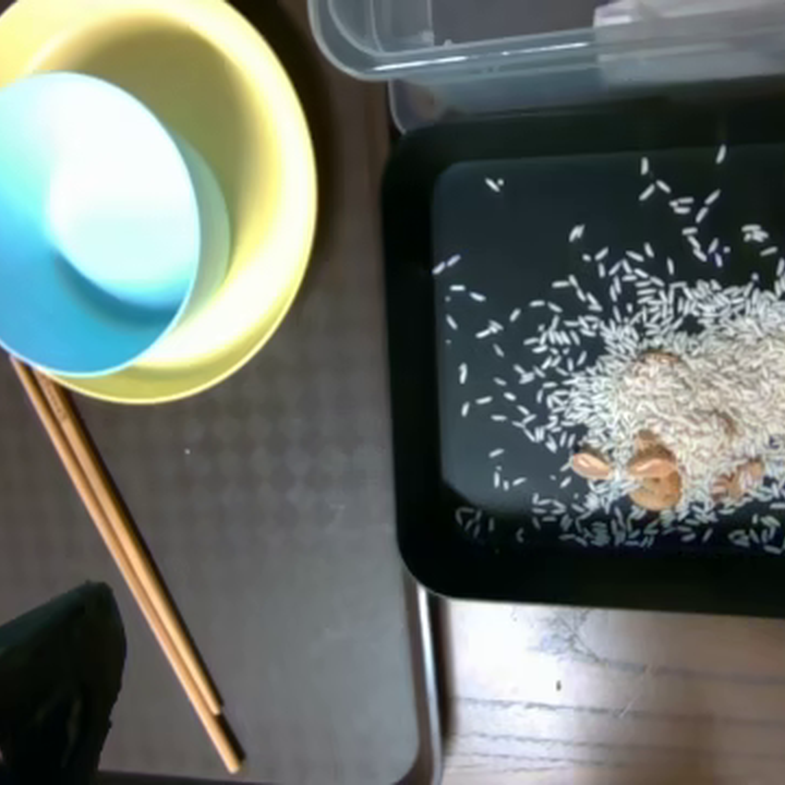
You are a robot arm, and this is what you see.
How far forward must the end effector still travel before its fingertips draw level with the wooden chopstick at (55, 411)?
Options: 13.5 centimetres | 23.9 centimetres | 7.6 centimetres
23.9 centimetres
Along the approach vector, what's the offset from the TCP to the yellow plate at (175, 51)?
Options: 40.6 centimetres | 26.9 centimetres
26.9 centimetres
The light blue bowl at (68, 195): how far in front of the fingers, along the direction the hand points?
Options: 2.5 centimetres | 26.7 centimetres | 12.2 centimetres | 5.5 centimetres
26.7 centimetres
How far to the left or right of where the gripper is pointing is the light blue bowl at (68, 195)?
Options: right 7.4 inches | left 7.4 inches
left 7.4 inches
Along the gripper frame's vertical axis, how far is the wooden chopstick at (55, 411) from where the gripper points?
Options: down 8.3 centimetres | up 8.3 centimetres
down 8.3 centimetres
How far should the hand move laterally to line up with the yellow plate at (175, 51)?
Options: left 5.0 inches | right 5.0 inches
left 5.0 inches
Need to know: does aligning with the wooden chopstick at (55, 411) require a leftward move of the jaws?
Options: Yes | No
Yes
